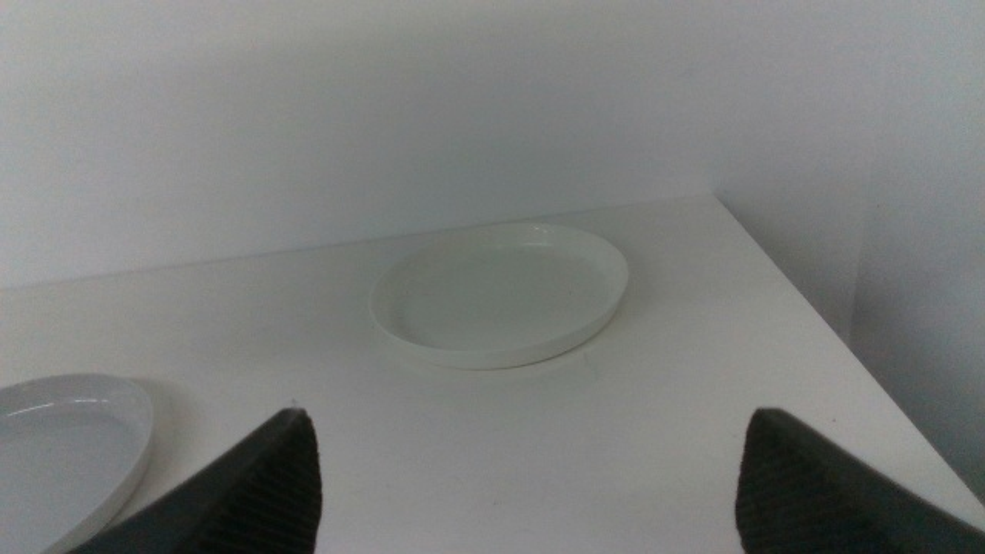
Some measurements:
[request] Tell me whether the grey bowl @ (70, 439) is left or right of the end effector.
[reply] I'm going with left.
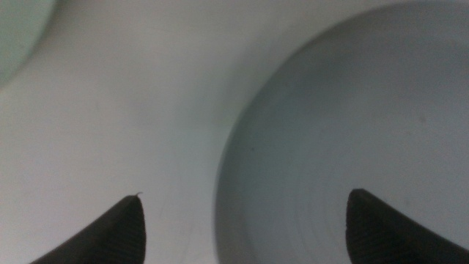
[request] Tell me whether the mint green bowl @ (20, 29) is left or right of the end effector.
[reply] I'm going with left.
